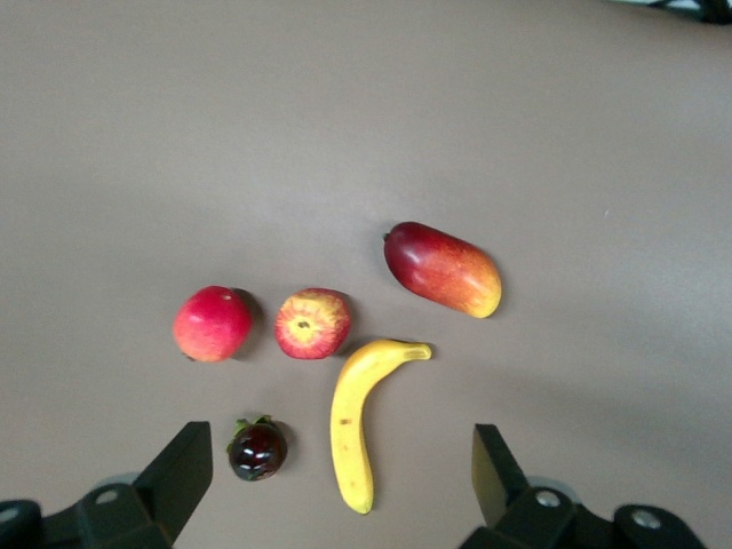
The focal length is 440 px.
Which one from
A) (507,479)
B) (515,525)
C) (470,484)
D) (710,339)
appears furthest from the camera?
(470,484)

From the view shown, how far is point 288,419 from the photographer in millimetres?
499

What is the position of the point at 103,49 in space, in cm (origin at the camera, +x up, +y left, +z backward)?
(27.5, 31.9, -52.6)

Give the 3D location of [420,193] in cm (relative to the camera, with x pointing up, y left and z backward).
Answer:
(8.7, -5.2, -45.2)

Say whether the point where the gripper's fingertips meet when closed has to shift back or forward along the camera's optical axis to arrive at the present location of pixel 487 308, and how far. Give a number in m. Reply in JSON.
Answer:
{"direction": "forward", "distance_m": 0.242}

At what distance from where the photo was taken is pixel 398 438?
47.1cm

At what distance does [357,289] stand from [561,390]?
227 mm

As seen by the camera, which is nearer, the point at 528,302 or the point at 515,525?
the point at 515,525

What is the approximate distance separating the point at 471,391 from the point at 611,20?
0.376 metres

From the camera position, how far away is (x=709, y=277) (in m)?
0.398

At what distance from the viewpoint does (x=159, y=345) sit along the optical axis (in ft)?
1.741

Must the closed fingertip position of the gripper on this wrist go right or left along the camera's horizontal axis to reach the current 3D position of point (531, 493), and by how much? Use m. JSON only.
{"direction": "right", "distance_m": 0.050}

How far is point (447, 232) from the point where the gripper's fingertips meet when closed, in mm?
316

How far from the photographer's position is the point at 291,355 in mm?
428

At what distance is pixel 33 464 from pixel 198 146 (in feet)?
1.558

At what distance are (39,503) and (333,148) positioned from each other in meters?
0.603

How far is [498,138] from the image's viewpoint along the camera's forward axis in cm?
43.2

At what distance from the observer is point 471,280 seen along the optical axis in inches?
15.65

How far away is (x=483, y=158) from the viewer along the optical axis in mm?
436

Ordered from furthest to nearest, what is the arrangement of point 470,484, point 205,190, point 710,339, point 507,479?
point 205,190 > point 470,484 > point 710,339 > point 507,479

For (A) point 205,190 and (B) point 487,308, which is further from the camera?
(A) point 205,190

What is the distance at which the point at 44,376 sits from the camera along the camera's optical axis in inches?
22.49

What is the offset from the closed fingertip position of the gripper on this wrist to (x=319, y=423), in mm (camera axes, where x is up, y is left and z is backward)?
(-98, 45, -327)

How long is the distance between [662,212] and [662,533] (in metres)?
0.393

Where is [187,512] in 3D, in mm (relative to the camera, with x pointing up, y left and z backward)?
(-71, 55, -133)

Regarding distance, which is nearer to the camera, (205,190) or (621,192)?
(621,192)

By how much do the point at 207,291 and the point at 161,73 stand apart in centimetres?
26.5
